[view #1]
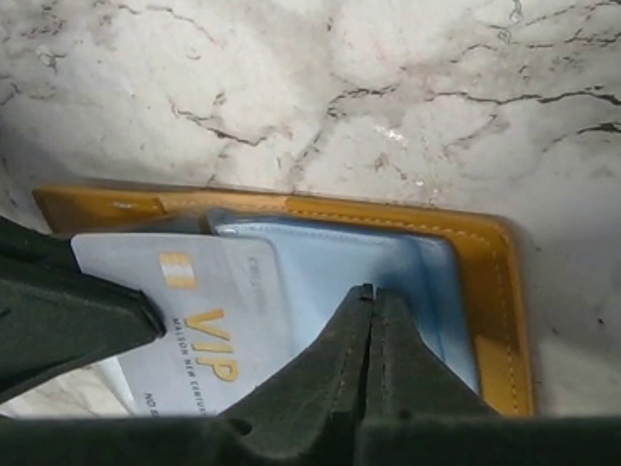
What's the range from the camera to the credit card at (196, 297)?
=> approx. 18.2 cm
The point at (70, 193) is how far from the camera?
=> approx. 21.3 cm
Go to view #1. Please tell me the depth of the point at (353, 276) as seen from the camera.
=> approx. 15.2 cm
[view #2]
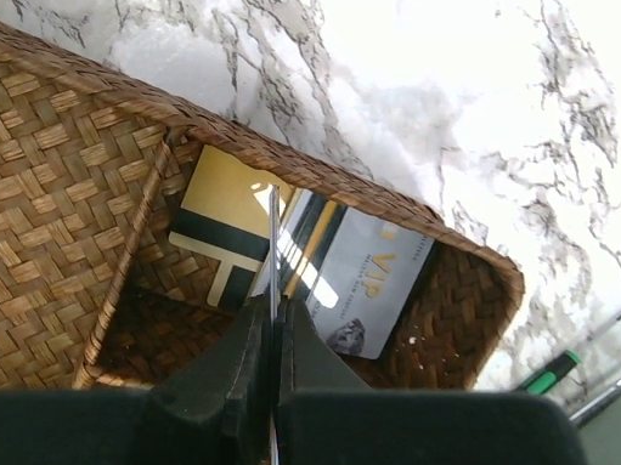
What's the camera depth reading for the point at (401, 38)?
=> approx. 23.2 cm
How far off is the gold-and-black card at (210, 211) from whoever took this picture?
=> approx. 23.1 cm
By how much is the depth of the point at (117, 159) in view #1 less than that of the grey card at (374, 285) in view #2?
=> 5.5 cm
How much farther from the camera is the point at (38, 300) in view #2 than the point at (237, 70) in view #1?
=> 7.8 cm
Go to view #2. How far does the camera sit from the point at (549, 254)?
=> approx. 29.0 cm
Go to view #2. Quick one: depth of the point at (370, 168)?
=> approx. 24.8 cm
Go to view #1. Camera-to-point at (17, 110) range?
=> approx. 22.2 cm
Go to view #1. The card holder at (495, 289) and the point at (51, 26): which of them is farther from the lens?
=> the point at (51, 26)
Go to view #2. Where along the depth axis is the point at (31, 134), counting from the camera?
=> approx. 20.7 cm
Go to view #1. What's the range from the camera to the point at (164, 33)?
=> approx. 15.9 cm
